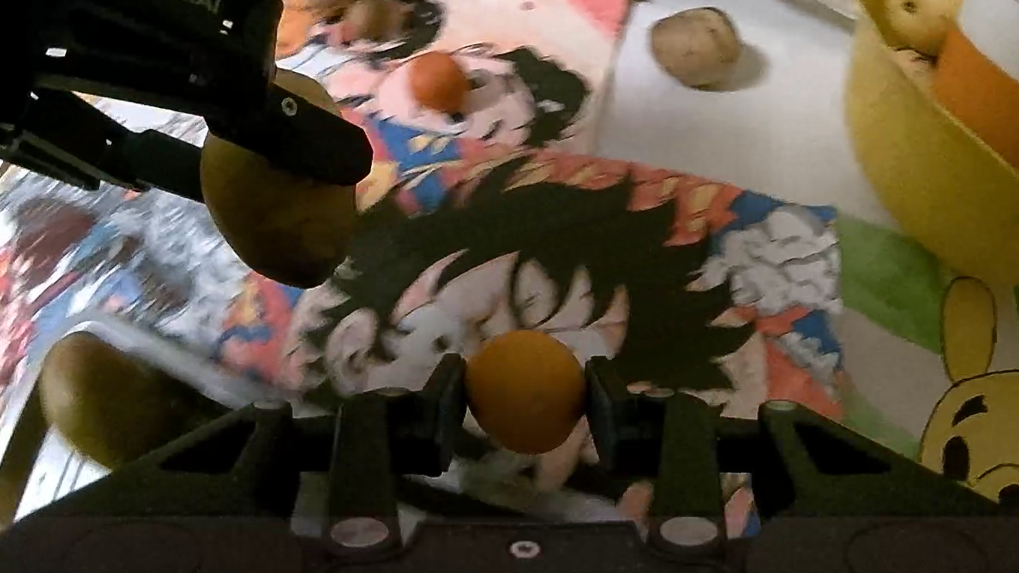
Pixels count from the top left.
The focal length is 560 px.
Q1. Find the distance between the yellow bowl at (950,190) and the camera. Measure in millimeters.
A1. around 187 mm

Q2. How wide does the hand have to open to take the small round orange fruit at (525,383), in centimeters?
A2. around 3.1 cm

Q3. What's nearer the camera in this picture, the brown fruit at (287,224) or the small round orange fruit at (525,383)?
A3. the small round orange fruit

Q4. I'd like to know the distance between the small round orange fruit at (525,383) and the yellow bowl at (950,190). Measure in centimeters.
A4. around 19.5 cm

